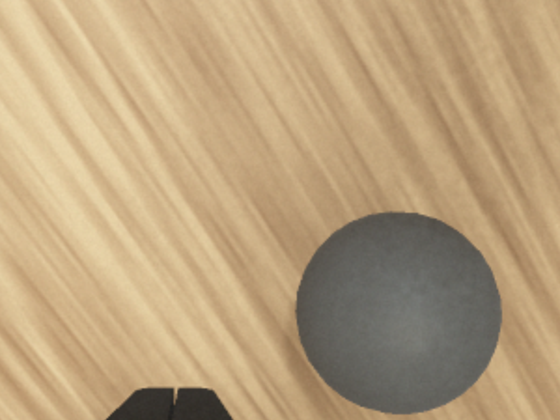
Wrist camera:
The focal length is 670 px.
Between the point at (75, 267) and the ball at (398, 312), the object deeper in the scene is the point at (75, 267).
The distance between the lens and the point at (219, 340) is 154 mm.
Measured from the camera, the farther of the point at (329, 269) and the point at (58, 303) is the point at (58, 303).
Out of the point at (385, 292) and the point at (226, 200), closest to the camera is the point at (385, 292).
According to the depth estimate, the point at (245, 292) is 151 mm from the camera.
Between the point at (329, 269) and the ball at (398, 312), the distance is 16 mm.
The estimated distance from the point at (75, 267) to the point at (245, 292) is 38 mm.
